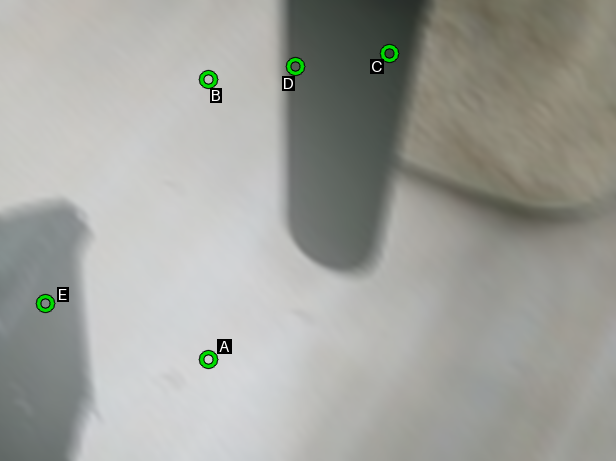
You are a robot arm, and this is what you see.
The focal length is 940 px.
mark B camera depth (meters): 0.196
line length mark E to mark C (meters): 0.051
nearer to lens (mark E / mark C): mark E
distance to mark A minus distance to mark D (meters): 0.038
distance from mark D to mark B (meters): 0.078
